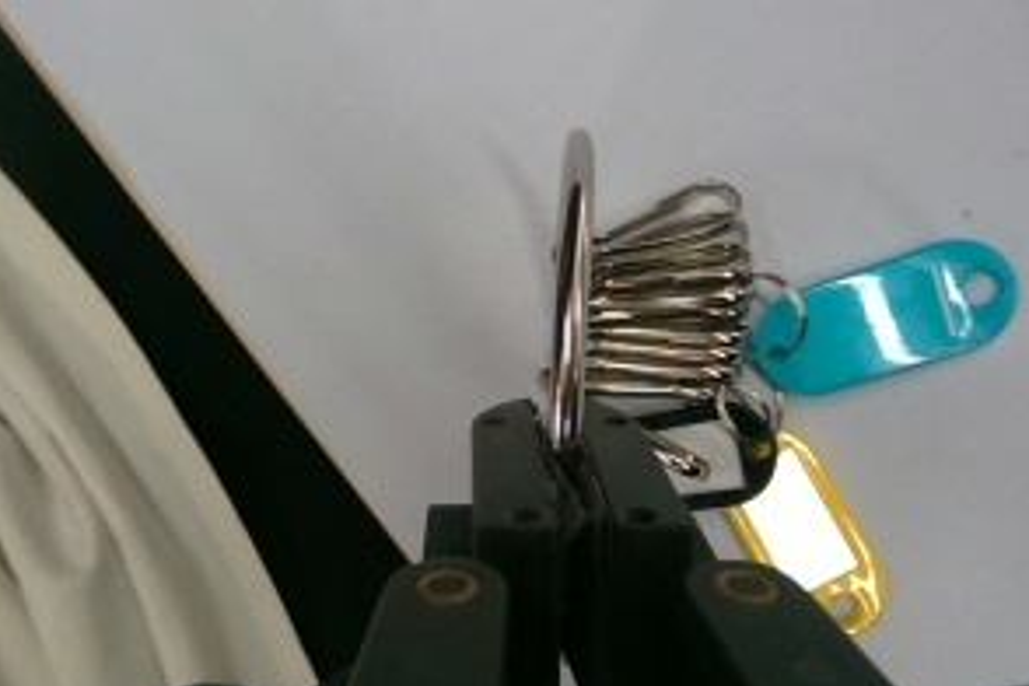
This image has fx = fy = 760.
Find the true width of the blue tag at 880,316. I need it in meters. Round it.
0.02m
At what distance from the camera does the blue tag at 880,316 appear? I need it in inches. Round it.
6in
